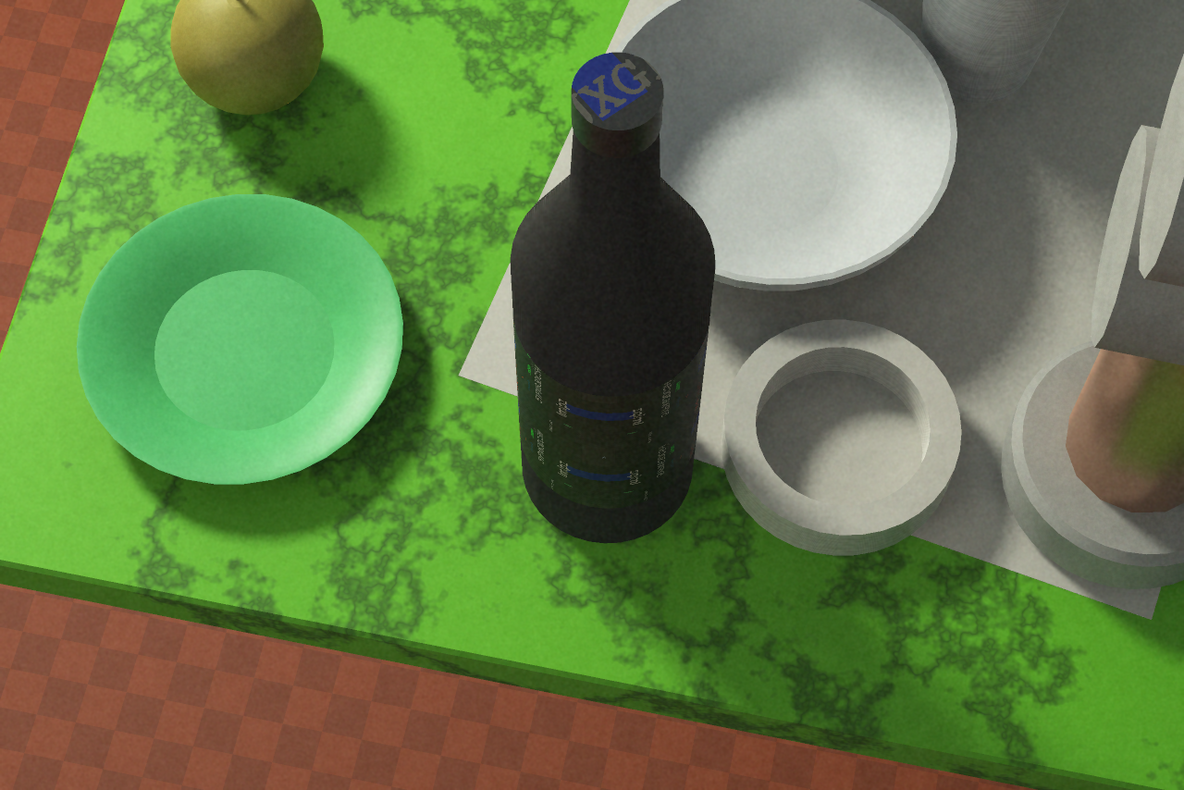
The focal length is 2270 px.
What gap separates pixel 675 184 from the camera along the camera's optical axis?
1064 millimetres

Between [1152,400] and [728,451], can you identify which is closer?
[1152,400]

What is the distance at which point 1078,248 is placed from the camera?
3.464 ft

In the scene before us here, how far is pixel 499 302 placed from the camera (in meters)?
1.043

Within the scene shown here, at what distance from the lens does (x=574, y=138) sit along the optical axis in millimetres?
755

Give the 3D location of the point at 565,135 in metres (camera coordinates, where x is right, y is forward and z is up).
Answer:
(-0.013, 1.081, 0.123)

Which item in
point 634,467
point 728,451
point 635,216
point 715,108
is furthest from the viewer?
point 715,108

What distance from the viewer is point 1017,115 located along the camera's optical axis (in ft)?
3.566

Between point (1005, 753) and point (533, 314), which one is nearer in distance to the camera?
point (533, 314)

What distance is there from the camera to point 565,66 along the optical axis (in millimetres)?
1098

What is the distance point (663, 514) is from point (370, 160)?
23.0cm

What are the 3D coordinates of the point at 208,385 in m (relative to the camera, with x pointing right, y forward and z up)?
(-0.172, 1.020, 0.004)

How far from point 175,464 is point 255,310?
88 millimetres

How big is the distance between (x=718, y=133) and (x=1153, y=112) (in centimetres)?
20.9

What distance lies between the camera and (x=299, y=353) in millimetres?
1026

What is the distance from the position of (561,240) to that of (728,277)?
20.9cm

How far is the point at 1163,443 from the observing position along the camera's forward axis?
0.900m
